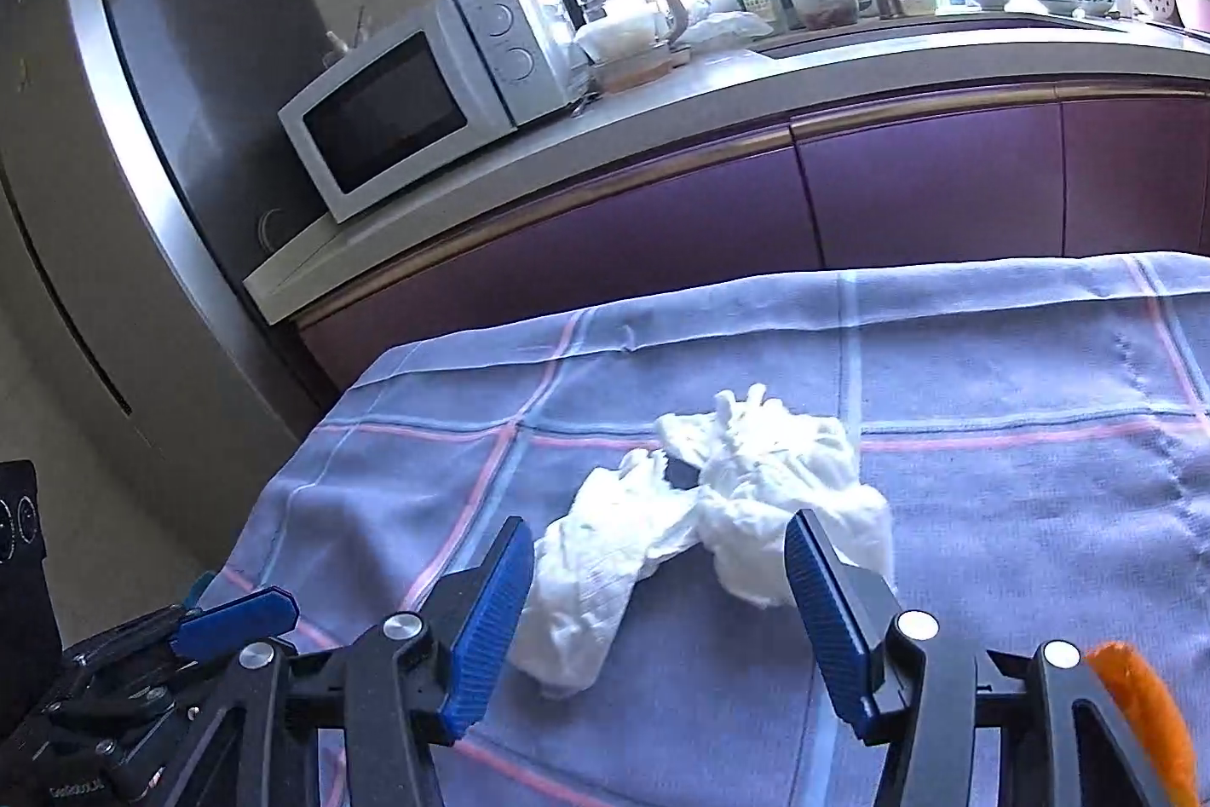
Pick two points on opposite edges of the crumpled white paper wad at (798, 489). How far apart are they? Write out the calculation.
Real span: about 5.6 cm
Edges: (696, 529), (858, 466)
Span in the image = sqrt((858 - 696)^2 + (529 - 466)^2) = 174 px
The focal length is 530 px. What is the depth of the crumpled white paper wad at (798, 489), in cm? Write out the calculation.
Distance from the camera = focal length * real span / span in the image = 530 * 5.6 / 174 = 17.1 cm
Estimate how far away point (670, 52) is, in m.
0.699
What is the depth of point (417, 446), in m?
0.288
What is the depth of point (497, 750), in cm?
14.2
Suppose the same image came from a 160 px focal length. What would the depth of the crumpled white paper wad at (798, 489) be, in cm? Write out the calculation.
Distance from the camera = focal length * real span / span in the image = 160 * 5.6 / 174 = 5.1 cm
